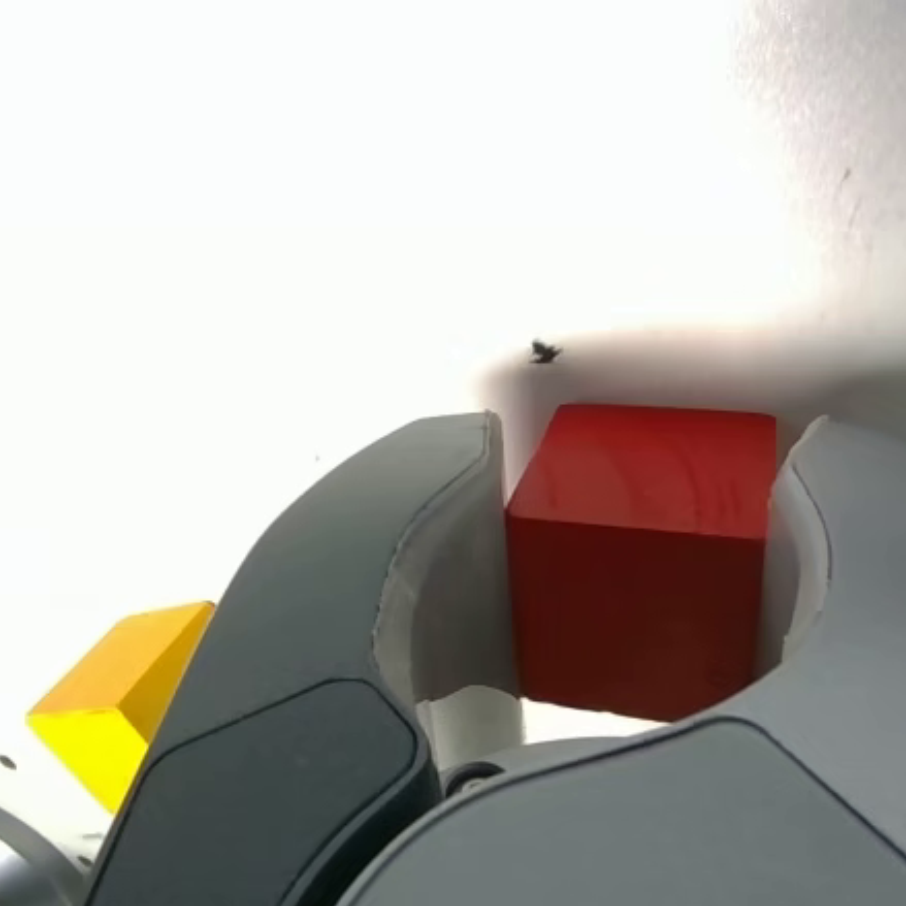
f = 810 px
- approx. length of the red cube near 638,510 (cm): 5.4
- the red cube near 638,510 grip opening (cm): 3.6
- the red cube near 638,510 or the yellow cube near 102,713 nearer camera: red cube
